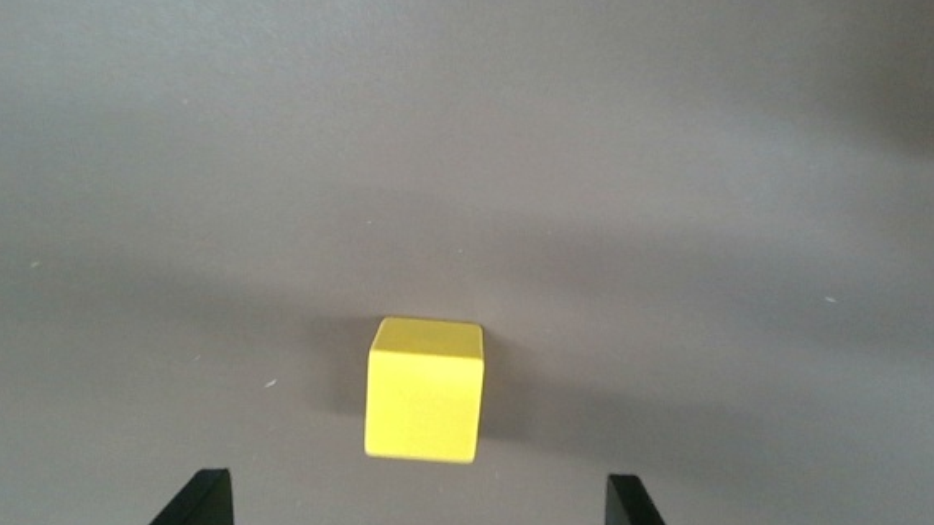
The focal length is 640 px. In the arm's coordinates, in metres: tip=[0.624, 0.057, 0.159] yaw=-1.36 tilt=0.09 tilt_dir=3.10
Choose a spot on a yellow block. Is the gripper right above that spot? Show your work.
Yellow block: pixel (424, 361)
Where the gripper would land: (447, 327)
Offset right in the image ~ -0.009 m
Offset up in the image ~ -0.006 m
Image right, in the arm's axes = (cos(yaw), sin(yaw)) = (cos(-1.36), sin(-1.36)) = (0.209, -0.978)
Image up, in the arm's axes = (-sin(yaw), cos(yaw)) = (0.978, 0.209)
Move = offset right * image right + offset up * image up = -0.009 * (0.209, -0.978) + (-0.006) * (0.978, 0.209) = (-0.008, 0.008) m
Target = tip + move = (0.624, 0.057) + (-0.008, 0.008) = (0.616, 0.065) m
Length of the move = sqrt((-0.008)**2 + 0.008**2) = 0.011 m
Lined up (within 0.02 m)? 0.011 < 0.02, so yes
